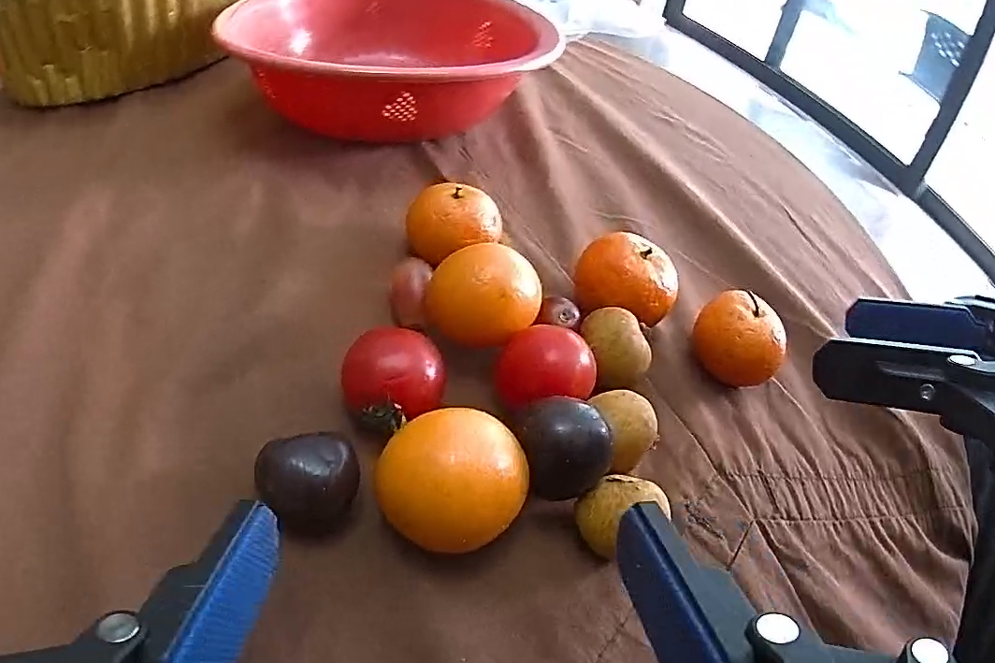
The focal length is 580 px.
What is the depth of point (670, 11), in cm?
221.9
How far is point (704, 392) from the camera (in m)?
0.208
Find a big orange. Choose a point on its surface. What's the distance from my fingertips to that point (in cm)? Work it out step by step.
Where the fingertips would meet: at (444, 512), depth ≈ 13.1 cm
Big orange: at (452, 481), depth ≈ 13.8 cm
Ahead = object depth − fingertip depth = 13.8 − 13.1 = 0.7 cm
Right of the fingertips ≈ 0.2 cm
Down from the fingertips ≈ -0.6 cm
Total distance = √(ahead² + right² + down²) = √(0.7² + 0.2² + (-0.6)²) = 0.9 cm
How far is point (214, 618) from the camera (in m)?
0.080
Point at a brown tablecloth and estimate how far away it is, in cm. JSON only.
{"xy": [43, 341], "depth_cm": 18.1}
